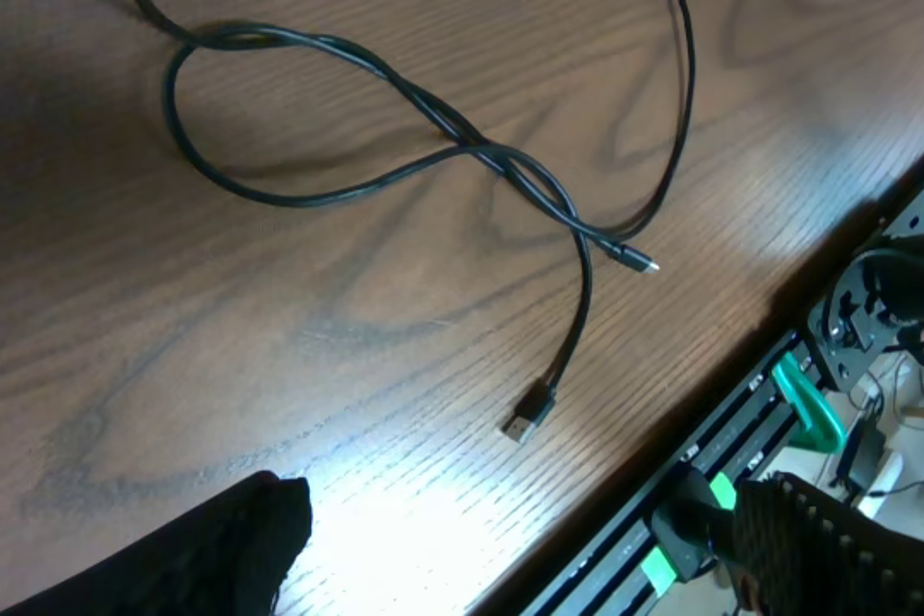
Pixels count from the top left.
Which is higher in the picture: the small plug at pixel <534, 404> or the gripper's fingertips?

The small plug at pixel <534, 404>.

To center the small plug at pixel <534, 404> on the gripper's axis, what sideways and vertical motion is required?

Right 0.005 meters, then down 0.109 meters.

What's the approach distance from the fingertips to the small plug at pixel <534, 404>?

0.179 meters.

